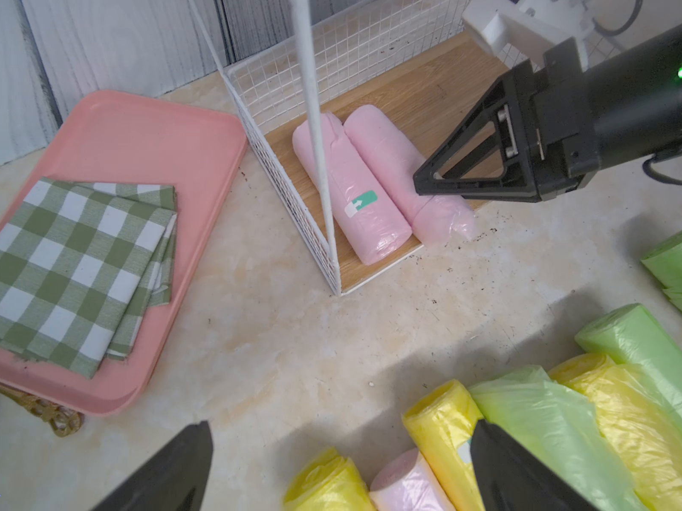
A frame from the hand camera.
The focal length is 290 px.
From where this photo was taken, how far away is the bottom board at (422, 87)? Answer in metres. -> Looks like 0.339 metres.
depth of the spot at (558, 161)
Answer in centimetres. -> Somewhere near 16.8 centimetres.
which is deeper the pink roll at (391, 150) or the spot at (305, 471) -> The pink roll at (391, 150).
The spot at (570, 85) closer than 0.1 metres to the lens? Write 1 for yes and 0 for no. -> 0
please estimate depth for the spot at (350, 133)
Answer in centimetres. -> Maybe 26.9 centimetres.
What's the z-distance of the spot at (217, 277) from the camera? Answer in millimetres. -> 272 millimetres.
